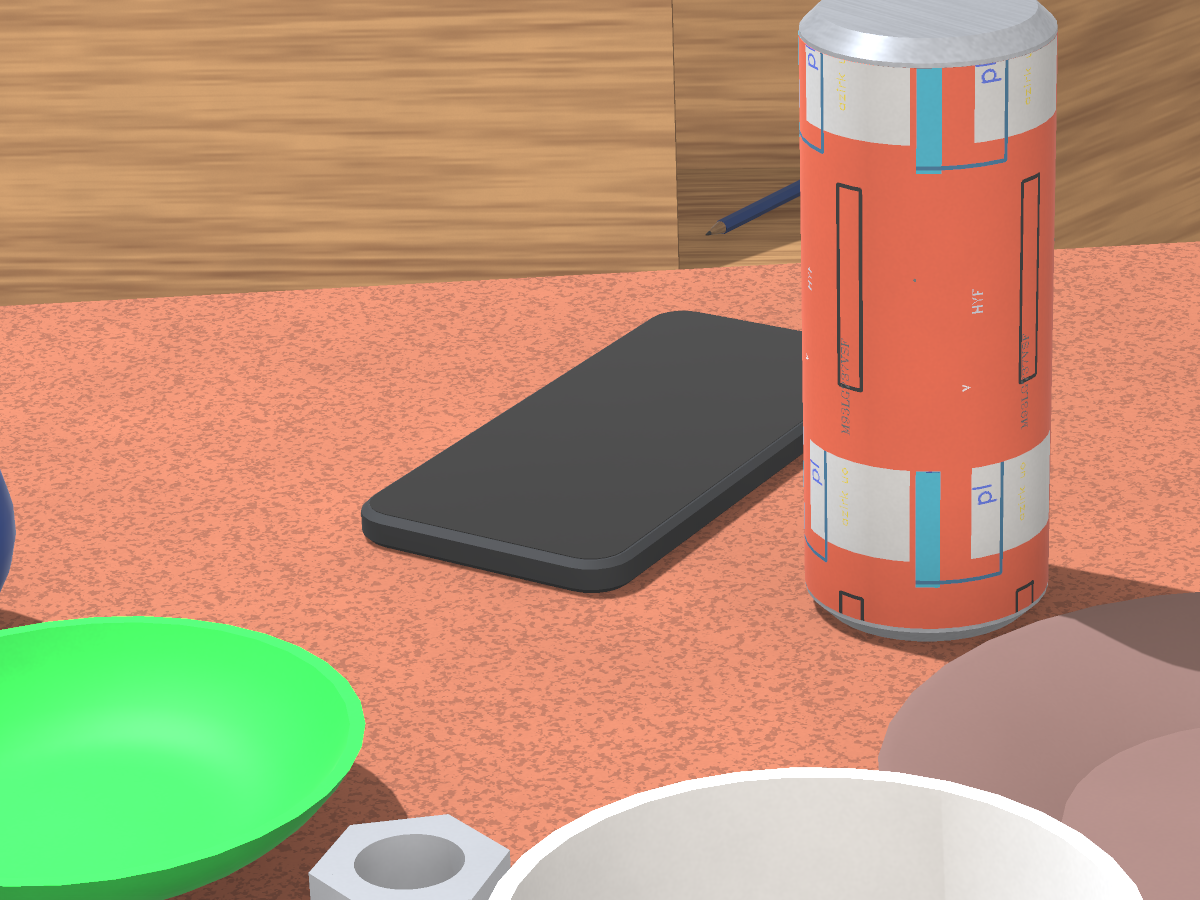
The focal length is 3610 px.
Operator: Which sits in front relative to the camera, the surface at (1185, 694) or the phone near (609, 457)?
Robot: surface at (1185, 694)
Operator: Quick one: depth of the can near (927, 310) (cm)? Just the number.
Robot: 73.8
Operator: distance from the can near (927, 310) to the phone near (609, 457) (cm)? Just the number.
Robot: 13.2
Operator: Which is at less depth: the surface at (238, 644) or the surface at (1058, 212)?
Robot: surface at (238, 644)
